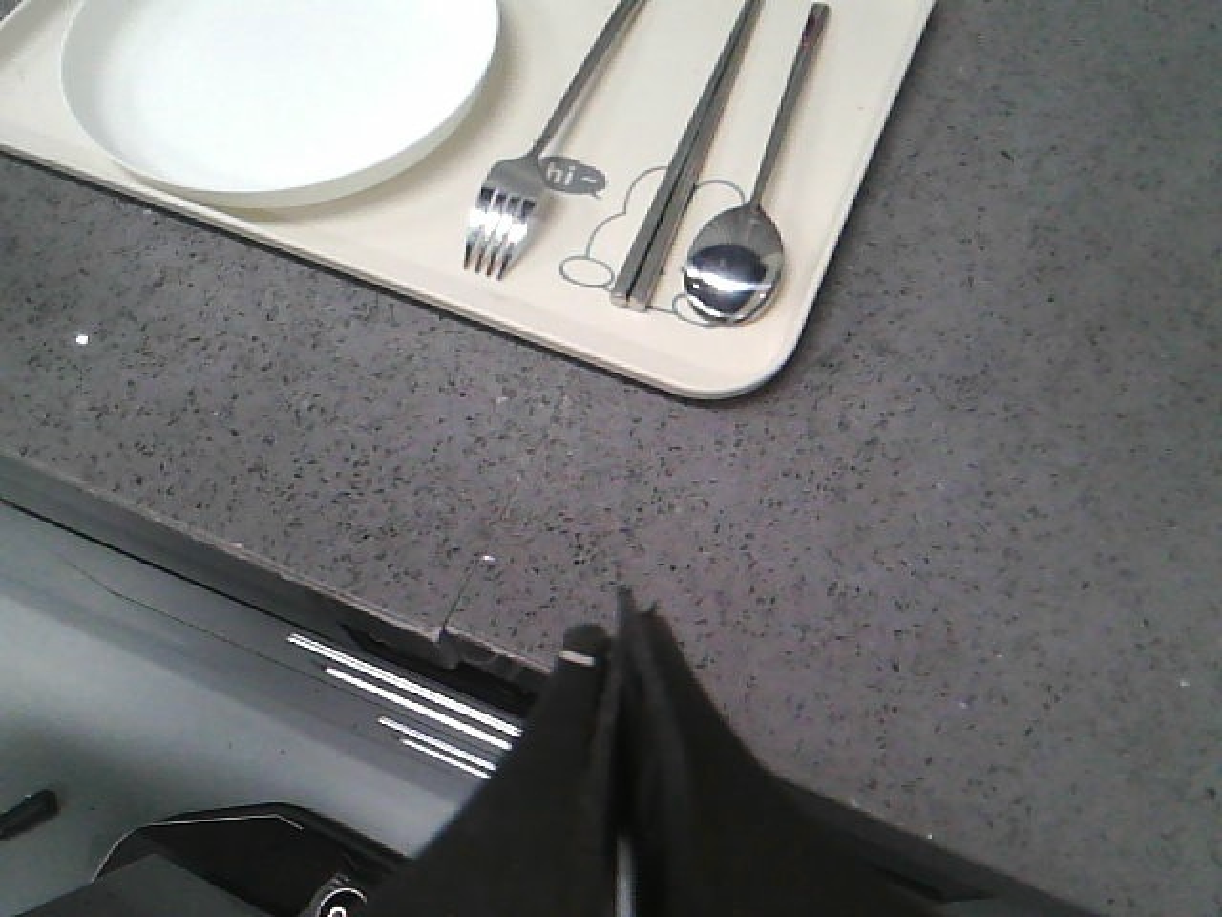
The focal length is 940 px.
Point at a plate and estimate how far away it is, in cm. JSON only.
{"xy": [239, 104], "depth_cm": 40.7}
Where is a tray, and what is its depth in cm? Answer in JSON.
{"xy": [392, 234], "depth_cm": 37.5}
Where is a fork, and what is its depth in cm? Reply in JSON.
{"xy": [510, 191], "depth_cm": 36.9}
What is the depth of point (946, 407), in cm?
33.9
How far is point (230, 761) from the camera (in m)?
1.198
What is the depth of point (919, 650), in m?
0.298
